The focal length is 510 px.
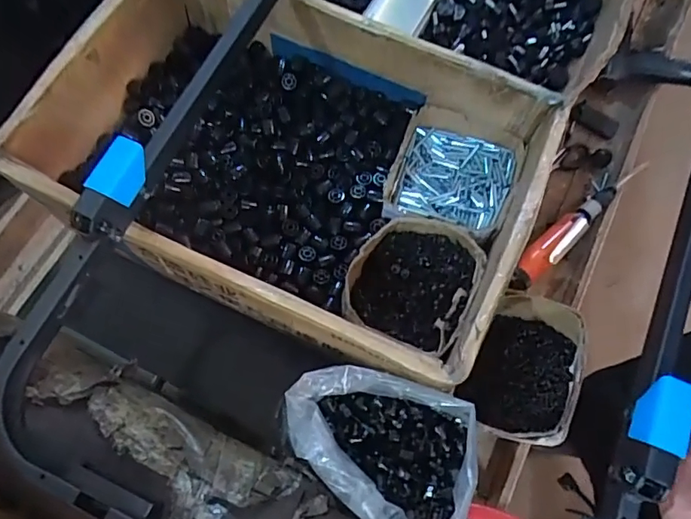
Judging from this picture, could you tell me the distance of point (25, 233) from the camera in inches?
29.07

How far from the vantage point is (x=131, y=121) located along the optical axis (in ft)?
2.174

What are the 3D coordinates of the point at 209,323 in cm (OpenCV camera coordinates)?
(-18.0, 8.5, 68.0)

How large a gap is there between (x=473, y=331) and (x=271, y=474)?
8.57 inches

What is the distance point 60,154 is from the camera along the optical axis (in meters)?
0.597

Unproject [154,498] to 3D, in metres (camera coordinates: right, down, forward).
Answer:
(-0.150, 0.188, 0.406)

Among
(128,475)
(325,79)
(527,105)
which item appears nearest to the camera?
(128,475)

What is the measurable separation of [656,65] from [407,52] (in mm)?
446

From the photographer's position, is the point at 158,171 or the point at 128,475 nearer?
the point at 128,475

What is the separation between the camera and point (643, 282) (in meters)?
1.350

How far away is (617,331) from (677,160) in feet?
1.622

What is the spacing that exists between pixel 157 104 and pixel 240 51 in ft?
0.443

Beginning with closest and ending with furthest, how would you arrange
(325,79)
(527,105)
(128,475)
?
(128,475)
(527,105)
(325,79)

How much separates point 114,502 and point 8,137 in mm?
380

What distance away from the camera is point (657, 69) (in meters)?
0.785

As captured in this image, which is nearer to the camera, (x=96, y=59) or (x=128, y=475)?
(x=128, y=475)

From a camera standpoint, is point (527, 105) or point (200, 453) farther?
point (527, 105)

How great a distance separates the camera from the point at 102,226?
1.413 feet

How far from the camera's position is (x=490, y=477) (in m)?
0.640

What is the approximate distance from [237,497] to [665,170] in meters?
1.174

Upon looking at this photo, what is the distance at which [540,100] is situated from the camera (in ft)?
1.843

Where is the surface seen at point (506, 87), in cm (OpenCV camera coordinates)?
(18.0, -19.3, 57.6)

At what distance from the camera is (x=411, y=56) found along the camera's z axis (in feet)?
1.989
